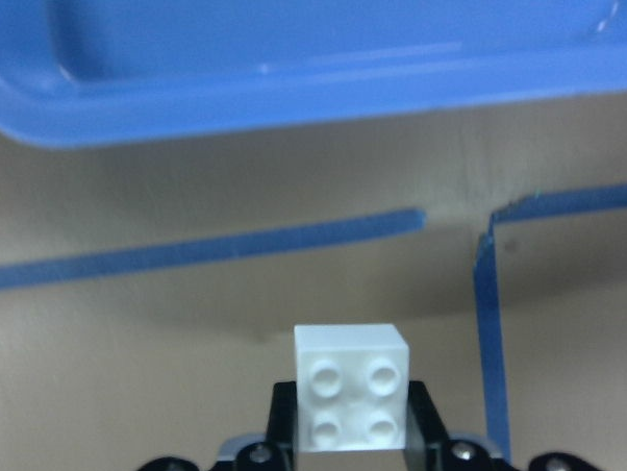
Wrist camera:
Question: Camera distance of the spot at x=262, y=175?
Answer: Approx. 20.3 centimetres.

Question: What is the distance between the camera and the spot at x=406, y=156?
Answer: Approx. 20.3 centimetres.

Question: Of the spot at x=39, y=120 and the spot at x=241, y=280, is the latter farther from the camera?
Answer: Yes.

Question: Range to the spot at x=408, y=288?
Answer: Approx. 21.0 centimetres.

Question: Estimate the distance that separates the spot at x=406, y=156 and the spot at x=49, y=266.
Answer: Approx. 16.0 centimetres.

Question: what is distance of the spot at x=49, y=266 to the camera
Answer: Approx. 20.9 centimetres.

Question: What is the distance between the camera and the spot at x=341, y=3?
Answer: Approx. 19.6 centimetres.

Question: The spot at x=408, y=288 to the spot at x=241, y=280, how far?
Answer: Approx. 7.3 centimetres.

